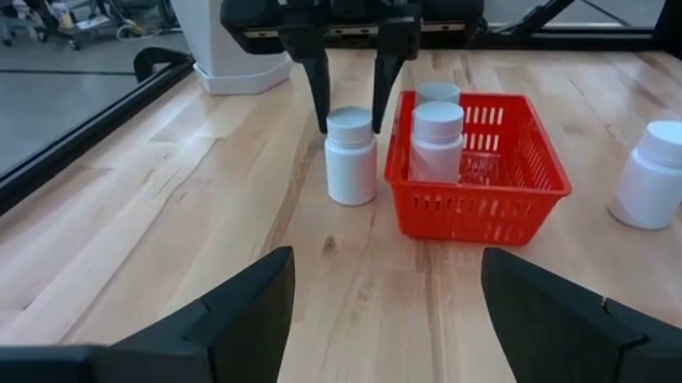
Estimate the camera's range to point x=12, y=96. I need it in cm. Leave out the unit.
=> 273.1
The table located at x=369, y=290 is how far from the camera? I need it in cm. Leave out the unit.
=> 25.0
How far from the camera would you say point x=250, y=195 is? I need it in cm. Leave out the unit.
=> 34.0
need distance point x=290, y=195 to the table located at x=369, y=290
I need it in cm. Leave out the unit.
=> 12.1
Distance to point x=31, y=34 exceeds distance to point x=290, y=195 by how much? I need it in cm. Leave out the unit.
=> 340.1
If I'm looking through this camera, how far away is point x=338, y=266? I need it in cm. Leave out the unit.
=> 26.7
